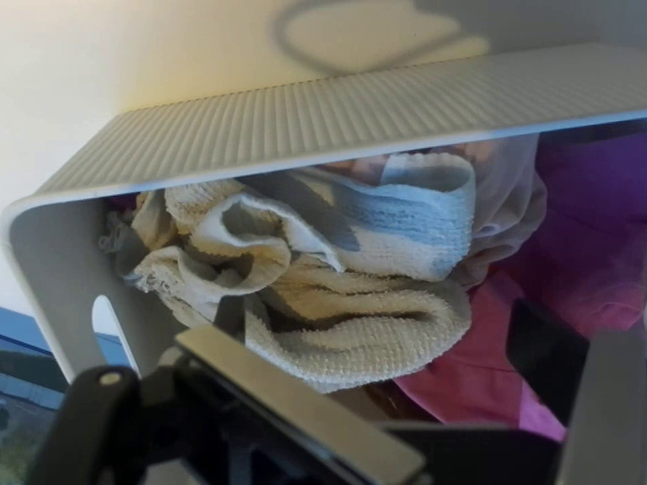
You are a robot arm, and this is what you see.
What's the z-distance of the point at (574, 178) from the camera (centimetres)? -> 36.3 centimetres.
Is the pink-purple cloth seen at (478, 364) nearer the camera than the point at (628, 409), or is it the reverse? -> The point at (628, 409).
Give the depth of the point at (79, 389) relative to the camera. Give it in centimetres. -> 9.4 centimetres.
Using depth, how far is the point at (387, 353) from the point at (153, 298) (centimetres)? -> 19.0 centimetres.
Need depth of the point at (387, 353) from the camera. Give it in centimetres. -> 28.6 centimetres.
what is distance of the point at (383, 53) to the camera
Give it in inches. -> 13.3 inches.
